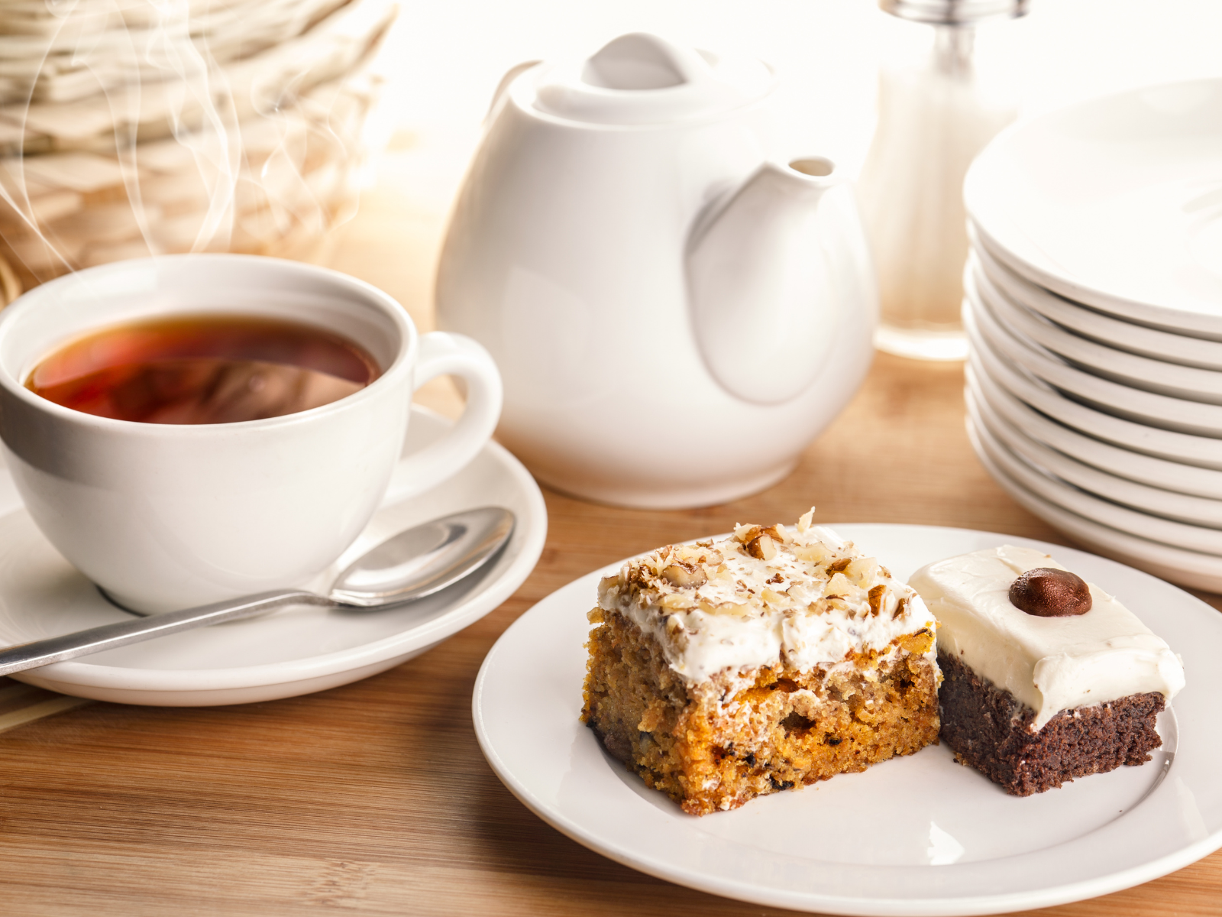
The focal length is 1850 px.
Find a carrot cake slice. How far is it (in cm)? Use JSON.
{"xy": [758, 664], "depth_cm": 42.8}
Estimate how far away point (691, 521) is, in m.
0.560
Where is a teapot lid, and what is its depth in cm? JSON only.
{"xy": [648, 83], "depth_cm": 54.2}
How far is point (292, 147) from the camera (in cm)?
63.5
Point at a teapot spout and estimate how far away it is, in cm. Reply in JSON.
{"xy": [777, 278], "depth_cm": 52.2}
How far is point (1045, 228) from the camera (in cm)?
54.2
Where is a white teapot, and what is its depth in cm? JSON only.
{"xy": [657, 275], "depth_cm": 52.5}
